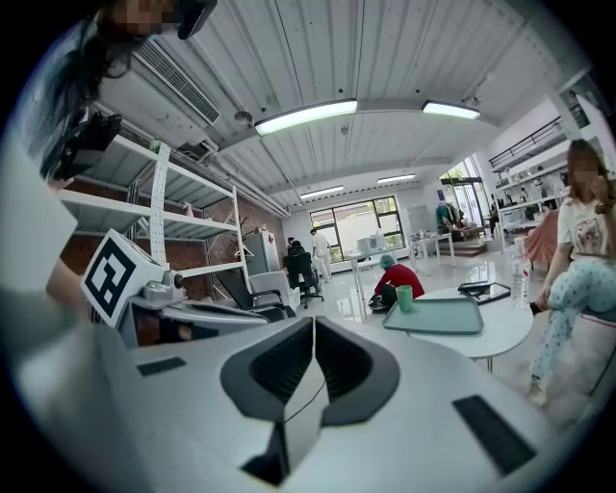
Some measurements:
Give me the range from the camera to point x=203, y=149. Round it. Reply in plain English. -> Point x=203, y=149 is at a depth of 1.4 metres.
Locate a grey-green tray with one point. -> x=438, y=317
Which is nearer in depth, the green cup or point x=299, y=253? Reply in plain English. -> Between point x=299, y=253 and the green cup, the nearer to the camera turns out to be the green cup.
